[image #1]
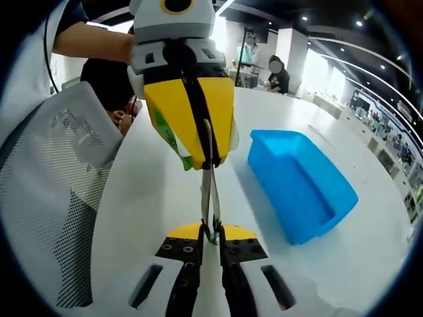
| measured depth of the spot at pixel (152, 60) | 7 centimeters |
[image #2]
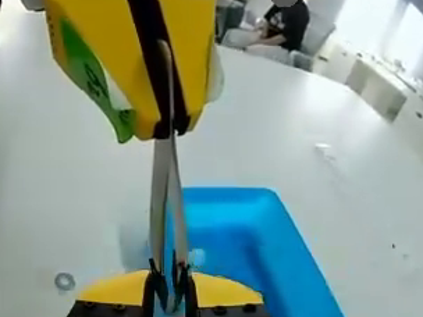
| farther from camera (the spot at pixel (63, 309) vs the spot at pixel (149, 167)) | The spot at pixel (149, 167) |
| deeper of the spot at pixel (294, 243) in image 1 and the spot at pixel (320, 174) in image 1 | The spot at pixel (320, 174) in image 1 |
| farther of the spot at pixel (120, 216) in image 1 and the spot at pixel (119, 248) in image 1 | The spot at pixel (120, 216) in image 1 |
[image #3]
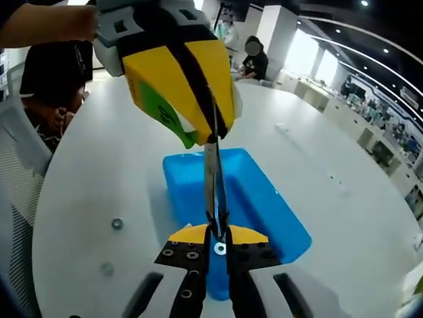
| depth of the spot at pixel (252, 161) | 22 centimeters |
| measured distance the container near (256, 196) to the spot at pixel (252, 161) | 5 centimeters |
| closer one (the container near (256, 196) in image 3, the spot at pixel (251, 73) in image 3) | The container near (256, 196) in image 3 |
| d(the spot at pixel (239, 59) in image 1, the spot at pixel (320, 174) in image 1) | 193 centimeters |
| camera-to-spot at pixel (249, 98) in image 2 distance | 59 centimeters |
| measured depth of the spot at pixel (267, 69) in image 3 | 205 centimeters |
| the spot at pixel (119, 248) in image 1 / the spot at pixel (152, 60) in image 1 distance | 18 centimeters |
